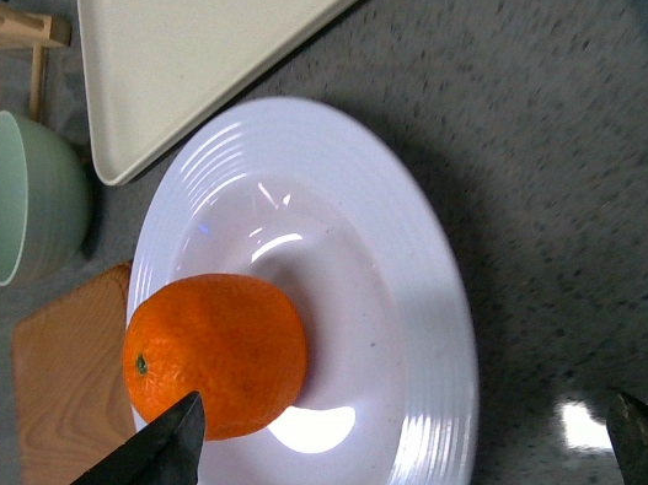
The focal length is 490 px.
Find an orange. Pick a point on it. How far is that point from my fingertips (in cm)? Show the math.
Where the fingertips would meet: at (394, 404), depth: about 10.0 cm
Orange: at (214, 356), depth: about 17.7 cm
Forward = object depth - fingertip depth = 17.7 - 10.0 = 7.7 cm
Right of the fingertips: about -5.9 cm
Down from the fingertips: about 0.0 cm
Distance = sqrt(forward^2 + right^2 + down^2) = sqrt(7.7^2 + (-5.9)^2 + 0.0^2) = 9.7 cm
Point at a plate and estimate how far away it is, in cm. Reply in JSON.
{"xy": [435, 287], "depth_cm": 15.2}
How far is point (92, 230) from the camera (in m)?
0.40
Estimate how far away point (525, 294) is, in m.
0.16
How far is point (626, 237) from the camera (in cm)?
13.9
